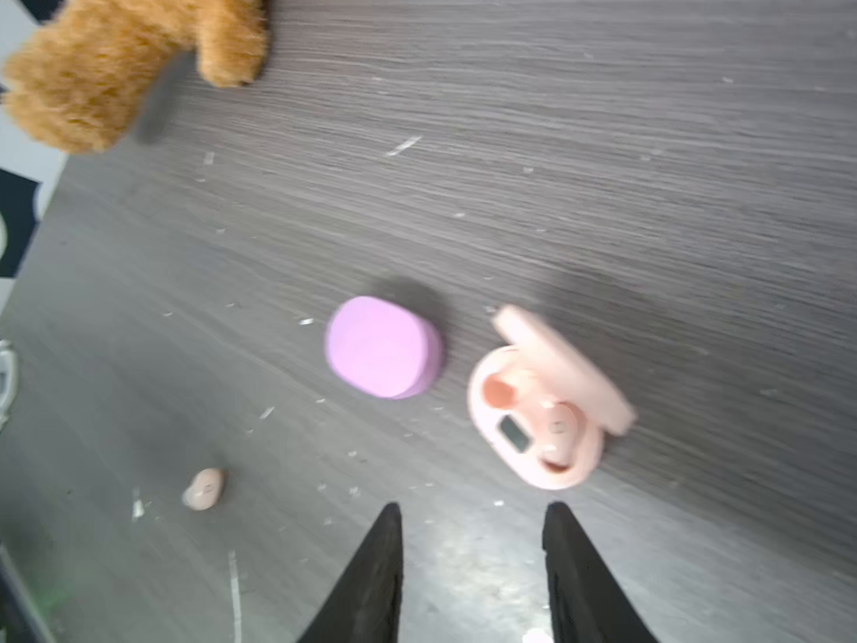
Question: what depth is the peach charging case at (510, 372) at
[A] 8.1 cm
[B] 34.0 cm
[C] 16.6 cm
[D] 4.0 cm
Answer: [C] 16.6 cm

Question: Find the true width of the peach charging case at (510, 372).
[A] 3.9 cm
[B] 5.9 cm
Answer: [B] 5.9 cm

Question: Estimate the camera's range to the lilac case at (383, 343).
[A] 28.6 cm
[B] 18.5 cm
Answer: [B] 18.5 cm

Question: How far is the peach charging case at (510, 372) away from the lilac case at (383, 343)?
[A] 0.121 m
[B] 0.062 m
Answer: [B] 0.062 m

